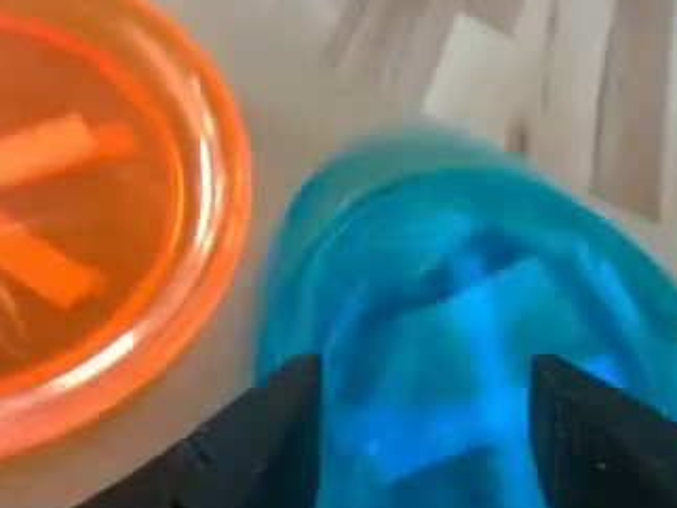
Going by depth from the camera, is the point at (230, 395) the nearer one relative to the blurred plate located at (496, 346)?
yes
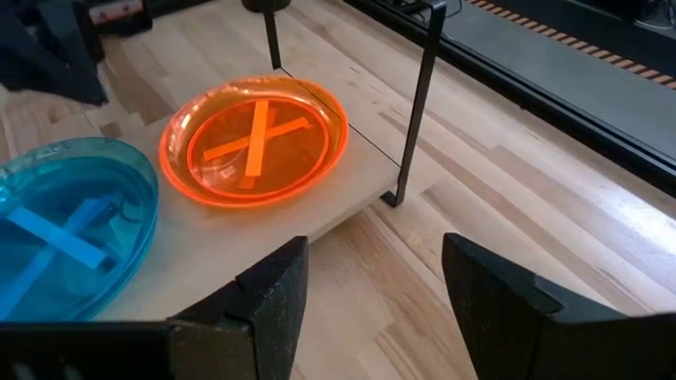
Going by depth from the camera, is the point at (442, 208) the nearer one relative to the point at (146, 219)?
no
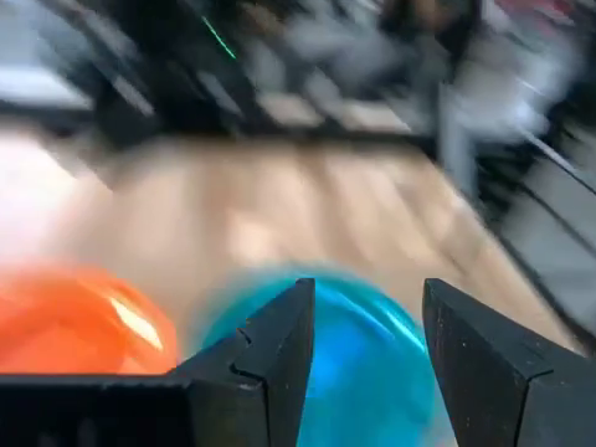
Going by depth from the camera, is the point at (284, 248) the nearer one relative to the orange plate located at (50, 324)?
no
